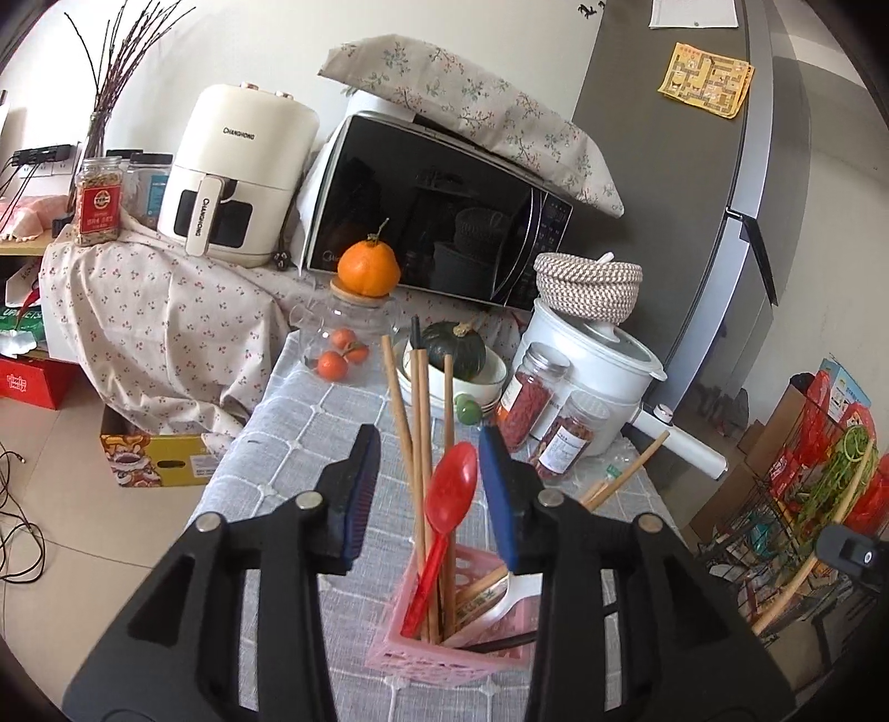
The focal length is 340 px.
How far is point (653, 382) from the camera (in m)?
0.581
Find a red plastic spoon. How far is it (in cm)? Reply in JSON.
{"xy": [452, 487], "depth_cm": 13.1}
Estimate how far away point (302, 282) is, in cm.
51.0
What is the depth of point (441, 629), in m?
0.154
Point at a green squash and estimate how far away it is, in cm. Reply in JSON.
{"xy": [445, 337], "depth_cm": 46.2}
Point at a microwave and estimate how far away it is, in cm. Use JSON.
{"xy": [467, 219], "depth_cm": 53.5}
